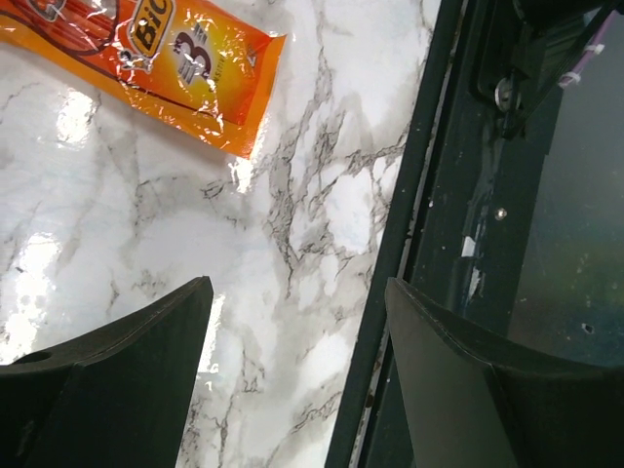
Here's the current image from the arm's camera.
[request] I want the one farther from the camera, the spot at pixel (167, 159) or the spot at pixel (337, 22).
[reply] The spot at pixel (337, 22)
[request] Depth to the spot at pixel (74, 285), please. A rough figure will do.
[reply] About 187 mm
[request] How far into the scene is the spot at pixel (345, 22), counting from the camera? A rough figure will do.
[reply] About 248 mm
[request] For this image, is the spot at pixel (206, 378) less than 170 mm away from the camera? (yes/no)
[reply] No
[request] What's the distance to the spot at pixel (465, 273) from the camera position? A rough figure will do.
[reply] About 314 mm
